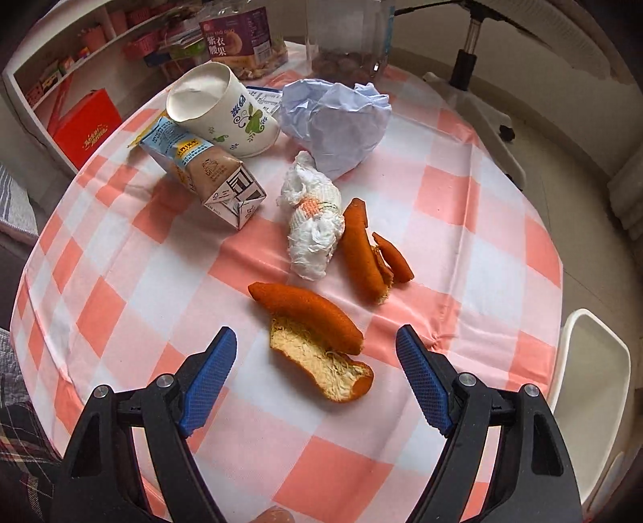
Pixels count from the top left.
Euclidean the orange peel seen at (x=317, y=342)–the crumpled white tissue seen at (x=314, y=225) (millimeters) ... 66
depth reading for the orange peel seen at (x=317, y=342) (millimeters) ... 136
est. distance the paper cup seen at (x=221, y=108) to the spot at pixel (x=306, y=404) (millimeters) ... 188
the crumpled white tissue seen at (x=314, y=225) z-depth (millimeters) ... 136
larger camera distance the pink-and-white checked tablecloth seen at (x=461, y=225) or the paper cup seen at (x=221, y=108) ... pink-and-white checked tablecloth
